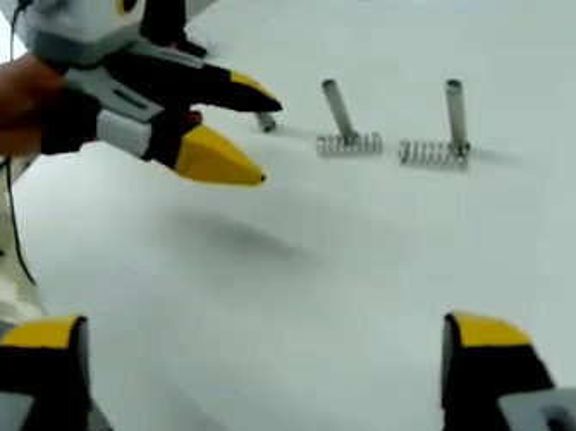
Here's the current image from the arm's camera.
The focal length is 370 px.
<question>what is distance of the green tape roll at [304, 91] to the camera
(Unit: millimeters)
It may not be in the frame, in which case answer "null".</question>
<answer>null</answer>
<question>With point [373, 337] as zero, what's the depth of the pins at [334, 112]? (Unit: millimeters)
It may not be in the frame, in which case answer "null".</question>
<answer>79</answer>
